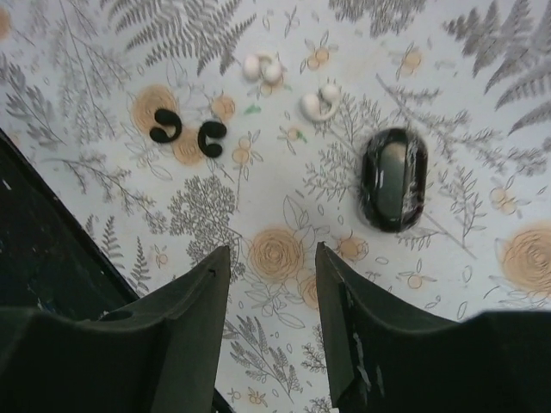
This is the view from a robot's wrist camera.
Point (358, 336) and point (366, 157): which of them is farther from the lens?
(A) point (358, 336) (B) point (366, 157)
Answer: (B)
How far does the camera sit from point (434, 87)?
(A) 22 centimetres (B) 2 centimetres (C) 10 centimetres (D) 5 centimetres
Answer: (A)
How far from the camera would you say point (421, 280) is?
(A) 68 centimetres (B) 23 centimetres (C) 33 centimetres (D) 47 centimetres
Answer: (B)
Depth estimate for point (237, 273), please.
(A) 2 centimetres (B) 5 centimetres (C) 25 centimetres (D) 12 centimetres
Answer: (C)
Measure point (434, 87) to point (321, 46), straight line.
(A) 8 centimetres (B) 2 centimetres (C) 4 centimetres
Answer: (A)
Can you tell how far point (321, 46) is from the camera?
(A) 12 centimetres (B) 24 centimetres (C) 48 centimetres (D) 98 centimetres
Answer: (B)
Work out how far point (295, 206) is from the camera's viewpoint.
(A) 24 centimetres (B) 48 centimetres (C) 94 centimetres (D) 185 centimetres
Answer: (A)
